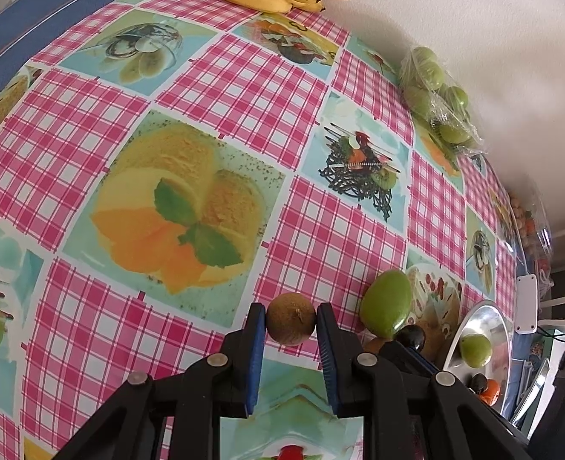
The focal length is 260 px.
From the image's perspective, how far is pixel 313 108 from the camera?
0.744ft

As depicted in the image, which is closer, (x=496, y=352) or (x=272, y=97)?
(x=272, y=97)

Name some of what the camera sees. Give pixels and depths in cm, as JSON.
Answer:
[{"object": "brown kiwi", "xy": [289, 326], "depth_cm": 11.3}]

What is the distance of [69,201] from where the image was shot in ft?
0.402

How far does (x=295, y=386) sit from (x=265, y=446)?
0.049 metres

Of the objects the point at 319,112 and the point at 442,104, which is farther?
the point at 442,104

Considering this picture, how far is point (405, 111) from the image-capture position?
310 millimetres

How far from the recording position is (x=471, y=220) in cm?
30.9

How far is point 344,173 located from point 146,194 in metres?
0.158

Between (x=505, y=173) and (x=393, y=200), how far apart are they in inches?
18.10

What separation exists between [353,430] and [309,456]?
0.041 meters

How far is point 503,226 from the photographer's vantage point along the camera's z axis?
37.6 centimetres

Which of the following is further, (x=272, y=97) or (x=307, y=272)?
(x=272, y=97)

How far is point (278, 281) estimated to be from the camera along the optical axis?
0.167 metres

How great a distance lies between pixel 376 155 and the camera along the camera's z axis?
24.6cm

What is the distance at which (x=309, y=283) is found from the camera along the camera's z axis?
17.6 centimetres

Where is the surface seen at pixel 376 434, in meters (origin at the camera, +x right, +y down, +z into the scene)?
(0.022, 0.047, 0.044)

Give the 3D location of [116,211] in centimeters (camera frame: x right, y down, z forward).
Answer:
(-10.1, -1.2, 13.5)
